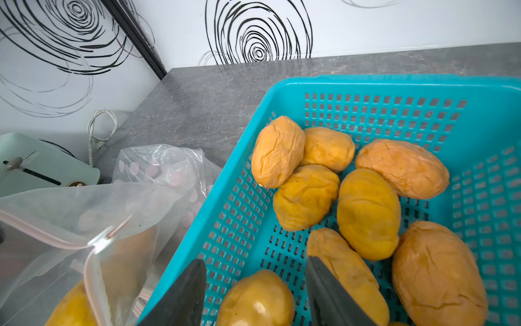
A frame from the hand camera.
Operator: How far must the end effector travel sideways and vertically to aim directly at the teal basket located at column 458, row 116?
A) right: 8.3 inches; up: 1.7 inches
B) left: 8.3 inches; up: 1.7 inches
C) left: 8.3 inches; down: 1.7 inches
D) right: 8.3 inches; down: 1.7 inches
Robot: A
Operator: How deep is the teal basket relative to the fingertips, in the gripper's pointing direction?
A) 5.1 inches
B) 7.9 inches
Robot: A
